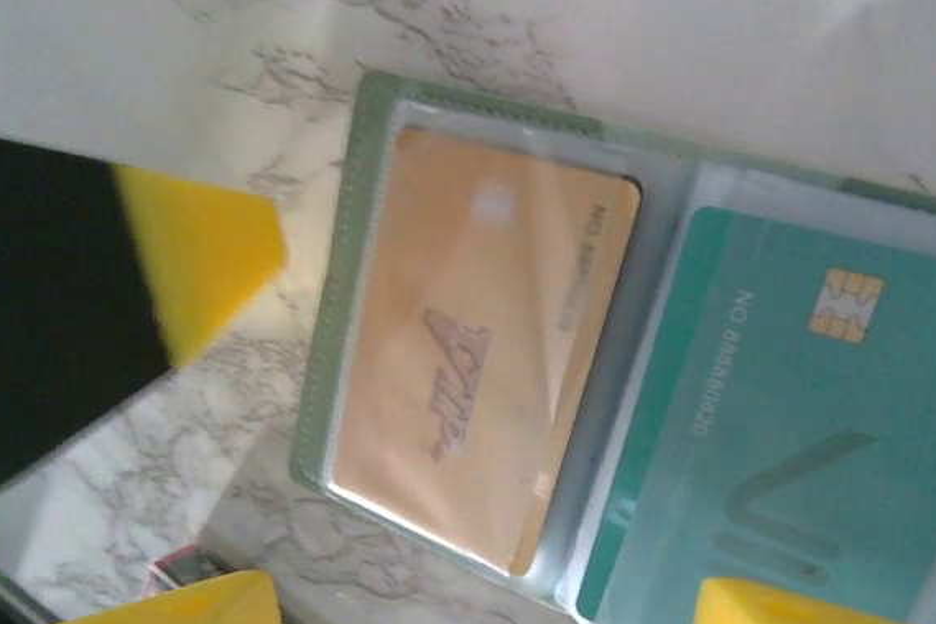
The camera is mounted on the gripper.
Can you say whether the teal card located at 824,389 must move left to come in line with the gripper, which is not moving?
a) Yes
b) No
=> a
In image coordinates, must the tan-gold credit card located at 495,260 move up or down to reach the teal card located at 824,389?
a) down
b) up
=> a
For a robot that picked up the teal card located at 824,389, which way would it carry it to reach the tan-gold credit card located at 495,260, left or right in the frame?
a) right
b) left
=> b
